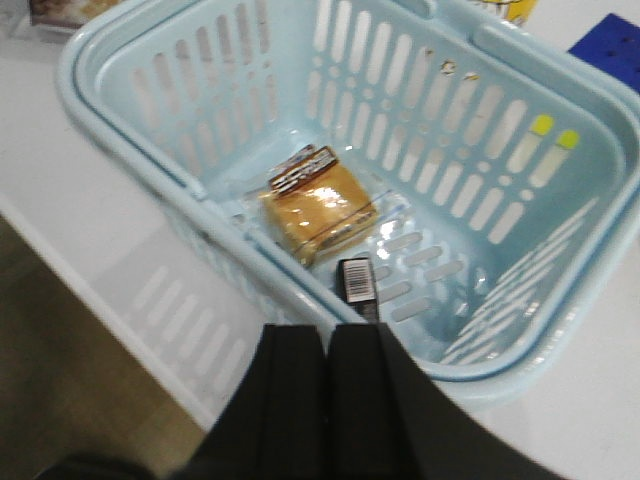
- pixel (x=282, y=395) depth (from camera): 0.086 meters
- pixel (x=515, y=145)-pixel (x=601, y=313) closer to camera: pixel (x=515, y=145)
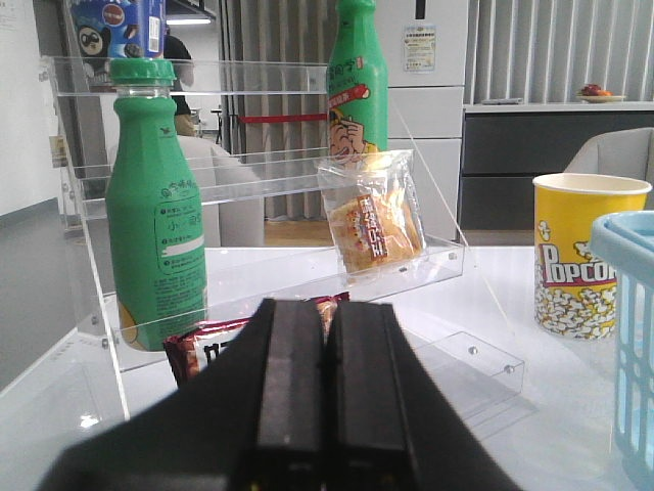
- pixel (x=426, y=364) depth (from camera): 0.540 meters
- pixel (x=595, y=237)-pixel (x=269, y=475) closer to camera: pixel (x=269, y=475)
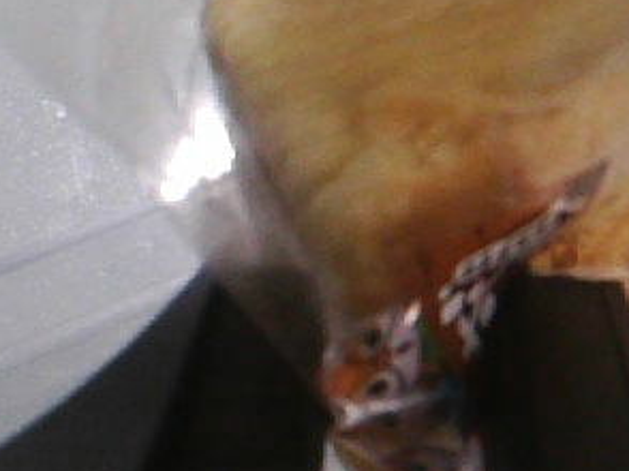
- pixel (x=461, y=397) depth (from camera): 0.108 meters
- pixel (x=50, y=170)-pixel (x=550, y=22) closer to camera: pixel (x=550, y=22)
